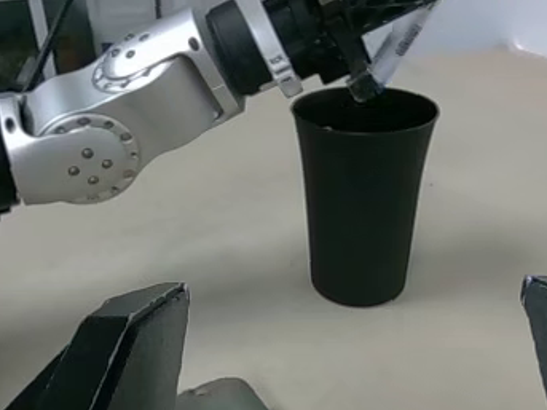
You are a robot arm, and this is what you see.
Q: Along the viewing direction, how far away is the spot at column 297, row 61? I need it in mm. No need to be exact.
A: 286mm
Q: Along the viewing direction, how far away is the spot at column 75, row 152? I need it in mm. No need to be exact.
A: 292mm
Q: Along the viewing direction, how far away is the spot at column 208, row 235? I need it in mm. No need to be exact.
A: 446mm
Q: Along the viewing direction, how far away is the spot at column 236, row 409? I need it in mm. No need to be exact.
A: 266mm
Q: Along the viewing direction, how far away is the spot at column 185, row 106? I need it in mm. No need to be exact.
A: 296mm
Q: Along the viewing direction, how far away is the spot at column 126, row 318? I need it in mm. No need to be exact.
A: 79mm
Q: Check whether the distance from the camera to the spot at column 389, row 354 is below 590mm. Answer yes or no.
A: Yes
